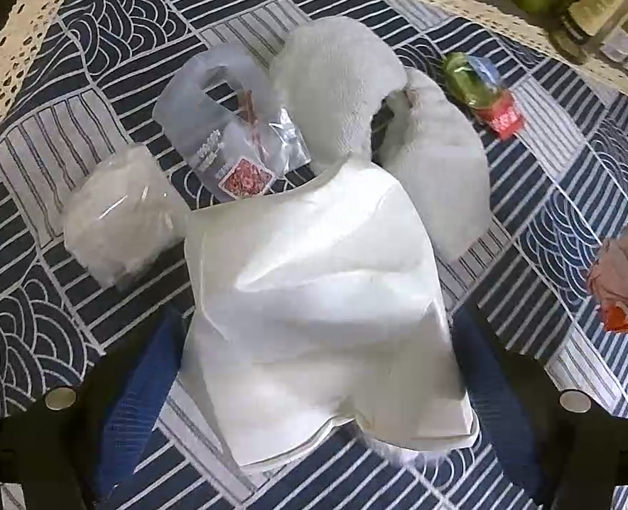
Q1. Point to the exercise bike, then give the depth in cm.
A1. I don't see an exercise bike.

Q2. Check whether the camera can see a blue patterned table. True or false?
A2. True.

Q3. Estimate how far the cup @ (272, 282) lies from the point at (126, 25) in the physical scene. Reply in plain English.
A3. I can't spot any cup.

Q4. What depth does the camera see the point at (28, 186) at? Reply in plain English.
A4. Looks like 18.9 cm.

